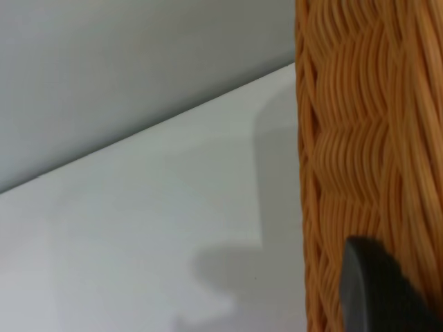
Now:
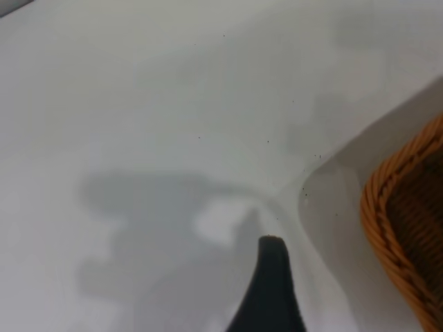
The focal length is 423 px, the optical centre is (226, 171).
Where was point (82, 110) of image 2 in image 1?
[147, 233]
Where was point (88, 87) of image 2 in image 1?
[157, 212]
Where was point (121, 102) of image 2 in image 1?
[183, 229]
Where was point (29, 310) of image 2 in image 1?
out of view
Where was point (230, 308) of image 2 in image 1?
out of view
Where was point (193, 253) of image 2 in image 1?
out of view
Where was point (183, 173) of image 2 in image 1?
[231, 310]
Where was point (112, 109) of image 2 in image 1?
[174, 235]
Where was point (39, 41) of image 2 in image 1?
[124, 166]
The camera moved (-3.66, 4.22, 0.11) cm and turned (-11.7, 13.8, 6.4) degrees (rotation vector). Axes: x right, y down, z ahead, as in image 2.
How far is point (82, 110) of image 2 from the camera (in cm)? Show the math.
Match in image 1: (147, 233)
Lens distortion: small
Without the rotation = (147, 233) rotated by (11.7, -13.8, -6.4) degrees = (39, 162)
Parallax in y = 162 - 110 = 52 px
Pixels from centre = 162 - 171 = -9 px
Depth = (focal length · move down - pixels from centre · move ahead) / parallax = (423 · 4.22 - (-9) · 0.11) / 52 = (1785.06 - (-0.99)) / 52 = 1786.05 / 52 = 34.3 cm
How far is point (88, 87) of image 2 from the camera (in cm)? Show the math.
Match in image 1: (157, 212)
Lens distortion: small
Without the rotation = (157, 212) rotated by (11.7, -13.8, -6.4) degrees = (46, 139)
Parallax in y = 139 - 87 = 52 px
Pixels from centre = 139 - 171 = -32 px
Depth = (focal length · move down - pixels from centre · move ahead) / parallax = (423 · 4.22 - (-32) · 0.11) / 52 = (1785.06 - (-3.52)) / 52 = 1788.58 / 52 = 34.4 cm
